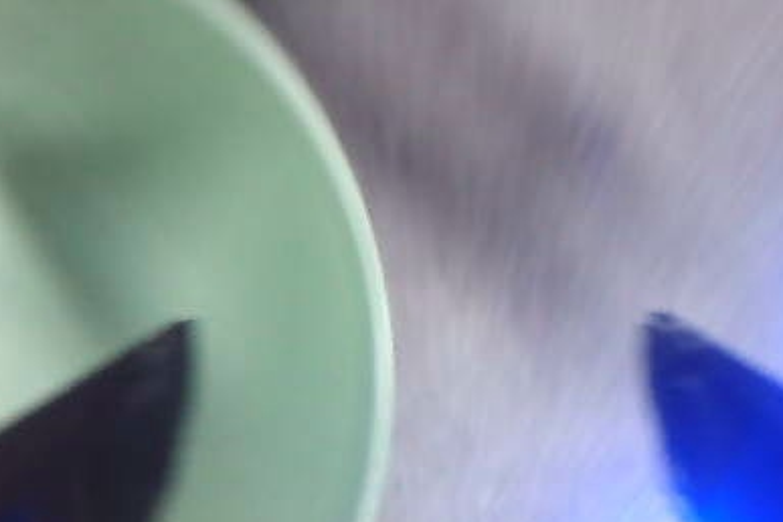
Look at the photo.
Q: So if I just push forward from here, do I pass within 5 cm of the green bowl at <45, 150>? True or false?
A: false
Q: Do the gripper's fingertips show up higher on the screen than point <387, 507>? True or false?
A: true
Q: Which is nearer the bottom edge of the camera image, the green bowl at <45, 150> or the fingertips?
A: the fingertips
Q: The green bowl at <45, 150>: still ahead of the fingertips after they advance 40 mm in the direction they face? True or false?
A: true
